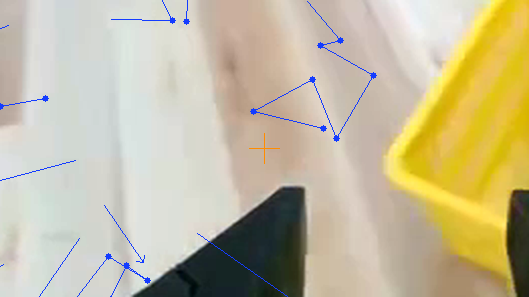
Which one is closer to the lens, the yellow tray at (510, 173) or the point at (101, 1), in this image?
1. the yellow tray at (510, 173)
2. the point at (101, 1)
1
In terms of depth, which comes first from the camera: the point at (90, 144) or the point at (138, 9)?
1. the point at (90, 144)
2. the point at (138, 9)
1
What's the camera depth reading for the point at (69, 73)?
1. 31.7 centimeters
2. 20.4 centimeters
1
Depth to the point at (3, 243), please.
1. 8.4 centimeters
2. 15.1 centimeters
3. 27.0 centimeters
3
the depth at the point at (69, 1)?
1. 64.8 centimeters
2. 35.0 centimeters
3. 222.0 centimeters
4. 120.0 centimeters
2
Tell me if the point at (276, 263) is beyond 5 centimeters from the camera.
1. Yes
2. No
1
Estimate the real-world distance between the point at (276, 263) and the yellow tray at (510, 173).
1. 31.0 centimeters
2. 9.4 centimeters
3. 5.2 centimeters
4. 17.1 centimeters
4
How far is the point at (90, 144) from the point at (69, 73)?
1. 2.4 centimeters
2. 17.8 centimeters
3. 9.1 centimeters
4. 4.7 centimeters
4
